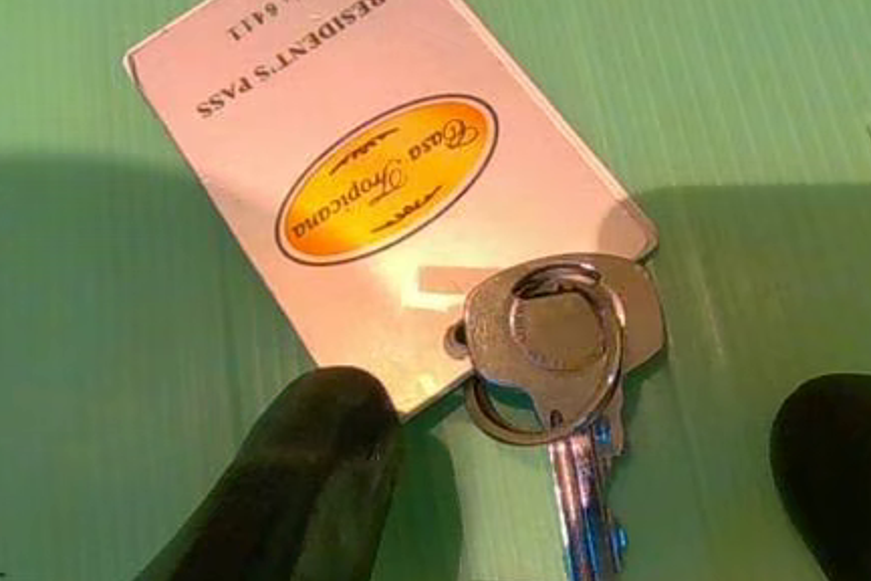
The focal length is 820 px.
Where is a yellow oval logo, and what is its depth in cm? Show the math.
Location: (369, 166)
Endpoints: (281, 250), (493, 109)
Size in pixels = √((493 - 281)² + (250 - 109)²) = 255 px
Physical size ≈ 3.7 cm
Depth = focal length × physical size / size in pixels = 820 × 3.7 / 255 = 11.9 cm
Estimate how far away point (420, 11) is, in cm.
12.7
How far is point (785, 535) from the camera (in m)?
0.103
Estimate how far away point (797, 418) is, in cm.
9.8
